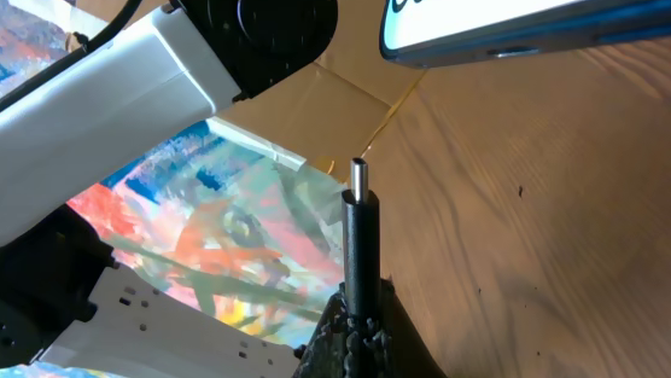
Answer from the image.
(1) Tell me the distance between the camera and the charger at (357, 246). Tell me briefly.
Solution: It's 0.083 meters away.
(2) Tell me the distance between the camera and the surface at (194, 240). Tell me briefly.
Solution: It's 1.052 meters away.
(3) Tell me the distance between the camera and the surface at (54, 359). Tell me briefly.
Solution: It's 0.254 meters away.
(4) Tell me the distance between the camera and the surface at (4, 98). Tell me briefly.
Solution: It's 0.190 meters away.
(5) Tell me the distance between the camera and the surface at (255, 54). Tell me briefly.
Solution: It's 0.182 meters away.
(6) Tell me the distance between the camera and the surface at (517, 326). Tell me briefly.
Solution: It's 0.373 meters away.
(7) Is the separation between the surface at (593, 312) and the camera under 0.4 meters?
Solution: Yep
